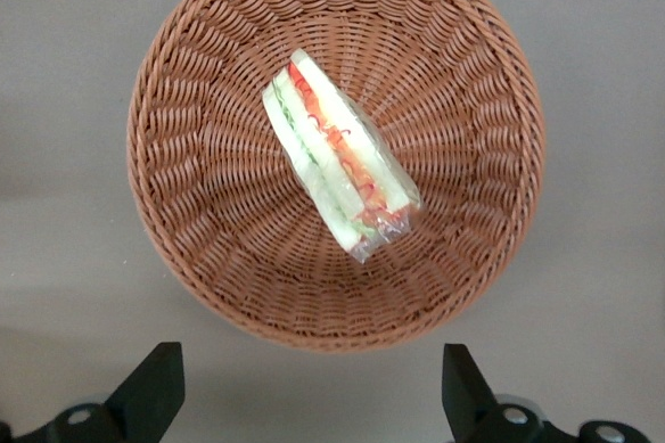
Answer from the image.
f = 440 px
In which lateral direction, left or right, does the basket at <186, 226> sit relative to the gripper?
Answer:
left
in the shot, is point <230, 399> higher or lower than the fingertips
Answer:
lower
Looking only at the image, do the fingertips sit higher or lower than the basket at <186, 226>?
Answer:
lower
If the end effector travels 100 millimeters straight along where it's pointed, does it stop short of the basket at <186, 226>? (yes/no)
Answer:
yes
